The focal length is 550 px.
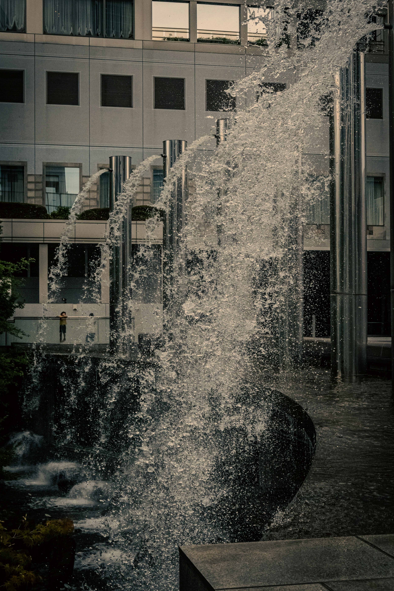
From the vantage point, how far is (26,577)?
5.18m

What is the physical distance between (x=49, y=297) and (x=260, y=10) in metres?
16.0

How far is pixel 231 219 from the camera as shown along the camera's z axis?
10.9m

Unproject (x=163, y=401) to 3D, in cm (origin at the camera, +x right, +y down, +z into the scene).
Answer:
(-46, 149, 764)

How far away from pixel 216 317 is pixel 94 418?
546cm

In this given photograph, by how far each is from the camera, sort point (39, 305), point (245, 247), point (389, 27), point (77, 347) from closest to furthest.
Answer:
point (389, 27)
point (245, 247)
point (77, 347)
point (39, 305)

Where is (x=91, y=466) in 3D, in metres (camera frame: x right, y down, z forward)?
(-2.21, 3.58, 11.45)

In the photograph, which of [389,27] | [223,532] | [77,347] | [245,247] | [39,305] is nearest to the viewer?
[223,532]

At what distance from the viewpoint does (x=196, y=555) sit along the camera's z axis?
7.50 ft

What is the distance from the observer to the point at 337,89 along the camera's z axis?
8493mm

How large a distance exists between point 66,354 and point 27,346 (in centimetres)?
231

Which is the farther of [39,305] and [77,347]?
[39,305]

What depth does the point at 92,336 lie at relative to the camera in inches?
601

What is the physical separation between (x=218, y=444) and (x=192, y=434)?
42cm

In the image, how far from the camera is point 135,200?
969 inches

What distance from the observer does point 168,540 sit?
13.7 ft

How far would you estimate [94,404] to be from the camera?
13.0 metres

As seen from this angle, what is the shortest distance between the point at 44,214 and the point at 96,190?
2657 mm

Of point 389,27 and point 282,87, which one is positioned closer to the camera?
point 389,27

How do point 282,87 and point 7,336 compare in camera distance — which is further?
point 282,87

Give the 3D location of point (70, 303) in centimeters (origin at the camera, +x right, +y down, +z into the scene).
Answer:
(-545, 35, 2351)

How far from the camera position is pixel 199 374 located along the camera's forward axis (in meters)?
7.83

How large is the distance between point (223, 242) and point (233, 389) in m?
5.28
